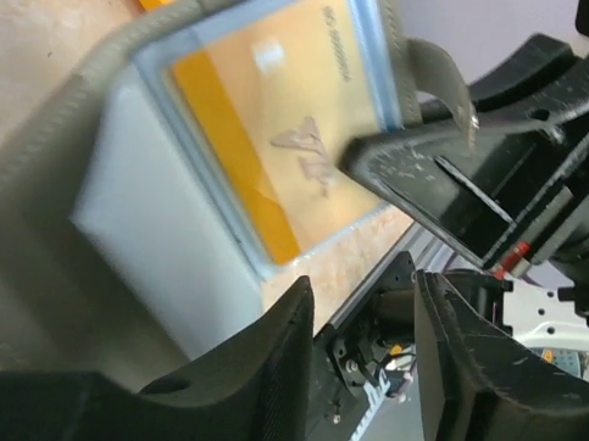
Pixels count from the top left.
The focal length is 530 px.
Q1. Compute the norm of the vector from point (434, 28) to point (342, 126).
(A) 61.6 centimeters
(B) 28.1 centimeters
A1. A

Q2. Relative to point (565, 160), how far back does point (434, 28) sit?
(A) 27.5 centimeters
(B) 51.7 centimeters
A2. B

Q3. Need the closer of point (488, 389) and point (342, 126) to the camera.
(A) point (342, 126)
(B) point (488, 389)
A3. B

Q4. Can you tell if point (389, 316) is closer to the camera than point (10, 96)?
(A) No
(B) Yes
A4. A

